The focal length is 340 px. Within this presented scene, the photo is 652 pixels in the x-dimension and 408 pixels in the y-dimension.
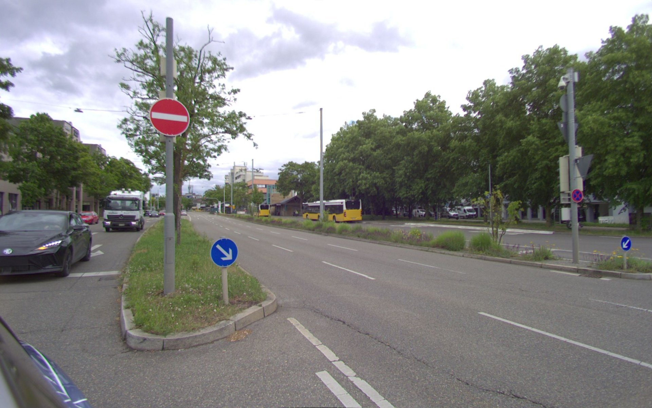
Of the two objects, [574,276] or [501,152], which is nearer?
[574,276]

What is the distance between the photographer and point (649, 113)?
21442mm

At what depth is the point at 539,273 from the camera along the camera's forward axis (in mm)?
9983

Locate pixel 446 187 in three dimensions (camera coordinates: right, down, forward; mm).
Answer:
(14950, -1793, 40284)

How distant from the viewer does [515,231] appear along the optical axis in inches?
1073

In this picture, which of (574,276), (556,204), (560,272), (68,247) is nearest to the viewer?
(68,247)

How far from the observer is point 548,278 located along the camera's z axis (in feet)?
30.4

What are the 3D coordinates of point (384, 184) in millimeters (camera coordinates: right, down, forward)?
(8311, -2353, 43982)

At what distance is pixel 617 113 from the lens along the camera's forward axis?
2176 cm

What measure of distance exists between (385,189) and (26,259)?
39.9 meters

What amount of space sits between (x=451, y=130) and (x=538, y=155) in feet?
35.8

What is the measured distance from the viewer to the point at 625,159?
2130cm

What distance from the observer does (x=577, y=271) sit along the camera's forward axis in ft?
32.8

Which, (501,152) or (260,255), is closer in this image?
(260,255)

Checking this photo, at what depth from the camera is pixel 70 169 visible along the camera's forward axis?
125 feet

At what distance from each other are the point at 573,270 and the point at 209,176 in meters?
37.9

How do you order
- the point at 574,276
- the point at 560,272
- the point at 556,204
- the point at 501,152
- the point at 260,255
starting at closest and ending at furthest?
the point at 574,276, the point at 560,272, the point at 260,255, the point at 556,204, the point at 501,152

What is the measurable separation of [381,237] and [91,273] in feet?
46.7

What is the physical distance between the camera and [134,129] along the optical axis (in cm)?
1925

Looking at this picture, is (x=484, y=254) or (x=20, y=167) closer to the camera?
(x=484, y=254)

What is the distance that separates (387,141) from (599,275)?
3827 cm

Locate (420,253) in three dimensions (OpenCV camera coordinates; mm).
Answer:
(4463, 2205, 15163)

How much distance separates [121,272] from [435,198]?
3846 cm
